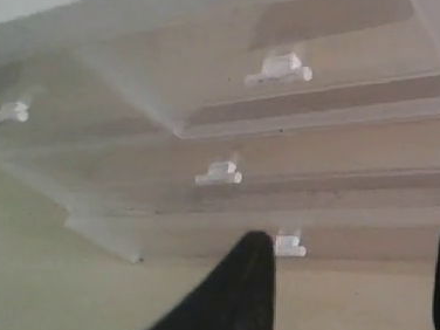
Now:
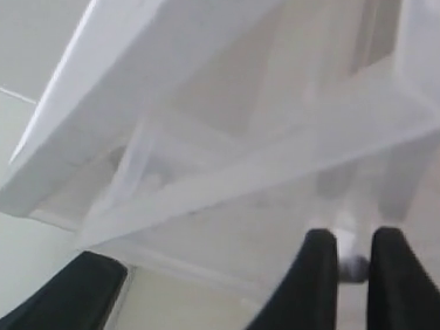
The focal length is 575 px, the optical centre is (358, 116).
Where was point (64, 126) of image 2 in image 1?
[13, 26]
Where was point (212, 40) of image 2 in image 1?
[200, 4]
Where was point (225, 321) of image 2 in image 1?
[15, 247]
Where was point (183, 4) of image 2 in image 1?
out of view
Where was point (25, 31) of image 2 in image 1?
out of view
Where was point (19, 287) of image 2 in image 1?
out of view
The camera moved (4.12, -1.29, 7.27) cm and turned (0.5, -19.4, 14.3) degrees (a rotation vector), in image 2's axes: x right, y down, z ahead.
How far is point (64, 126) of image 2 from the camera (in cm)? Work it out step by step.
Match in image 1: (13, 26)
Lens distortion: small
Without the rotation = (13, 26) rotated by (-0.5, 19.4, -14.3) degrees = (230, 97)
Disparity in x = 230 - 64 = 166 px
Pixels from centre = 230 - 358 = -128 px
Depth = (focal length * move right - pixels from centre * move ahead) / disparity = (575 * 4.12 - (-128) * 7.27) / 166 = (2369 - (-930.56)) / 166 = 3299.56 / 166 = 19.9 cm
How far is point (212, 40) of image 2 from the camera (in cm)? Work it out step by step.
Match in image 1: (200, 4)
Lens distortion: small
Without the rotation = (200, 4) rotated by (-0.5, 19.4, -14.3) degrees = (376, 31)
Disparity in x = 376 - 212 = 164 px
Pixels from centre = 376 - 358 = 18 px
Depth = (focal length * move right - pixels from centre * move ahead) / disparity = (575 * 4.12 - 18 * 7.27) / 164 = (2369 - 130.86) / 164 = 2238.14 / 164 = 13.6 cm
